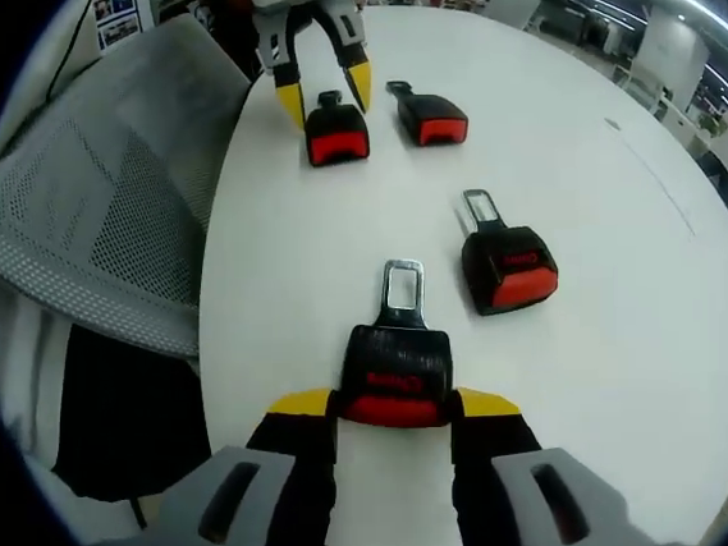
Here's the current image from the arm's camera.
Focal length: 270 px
Let me know the depth of point 412,117. Use centimetres.
Answer:
20.7cm
Which one is farther, camera-wise: point 376,157 or point 477,218?
Answer:
point 376,157
how far away is point 477,218 from point 315,331
Use centimetres.
Answer:
13.1cm
From this vantage point, how far off is point 259,308? Use centimetres.
Answer:
15.6cm
What's the camera's distance to point 614,311? Use centimetres.
Answer:
14.0cm
Point 315,331 — depth? Use centimetres.
Answer:
14.8cm
Could you estimate how far point 285,352 is from the camera? Use centimetres.
Answer:
14.2cm
